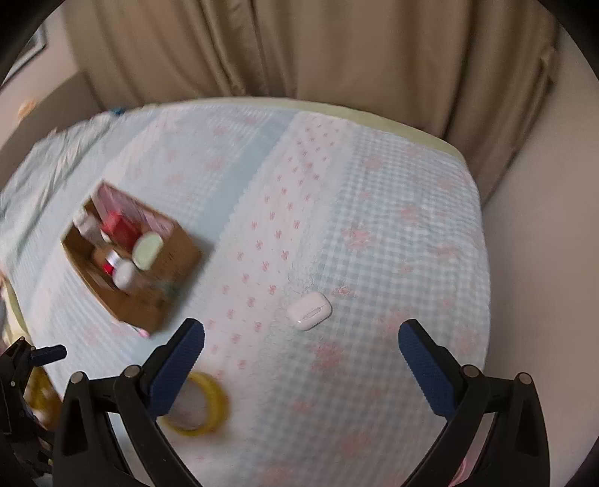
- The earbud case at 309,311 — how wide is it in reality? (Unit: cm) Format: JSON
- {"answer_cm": 5.5}
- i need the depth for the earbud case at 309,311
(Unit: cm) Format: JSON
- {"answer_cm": 30.6}
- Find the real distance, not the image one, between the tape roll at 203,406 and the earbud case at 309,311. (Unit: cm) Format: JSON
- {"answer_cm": 19.8}
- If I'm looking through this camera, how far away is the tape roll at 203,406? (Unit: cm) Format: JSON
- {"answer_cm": 22.7}
